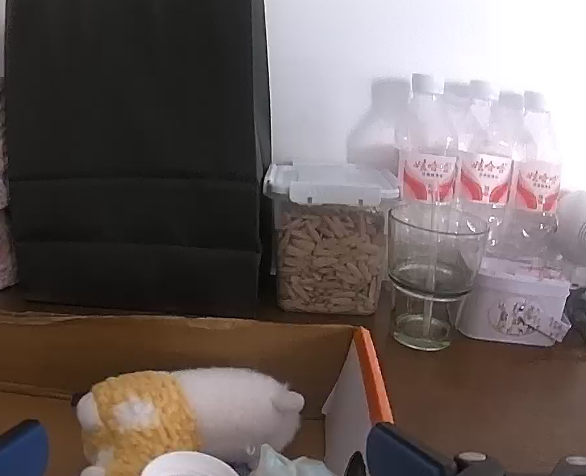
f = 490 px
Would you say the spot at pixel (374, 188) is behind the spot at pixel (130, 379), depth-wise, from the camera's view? yes
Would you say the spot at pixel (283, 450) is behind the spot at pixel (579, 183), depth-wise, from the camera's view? no
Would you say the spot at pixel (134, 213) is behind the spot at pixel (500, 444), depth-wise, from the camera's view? yes
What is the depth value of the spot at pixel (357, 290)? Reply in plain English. Maybe 452 mm.
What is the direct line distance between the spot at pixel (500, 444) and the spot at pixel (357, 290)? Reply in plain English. Close to 203 mm.
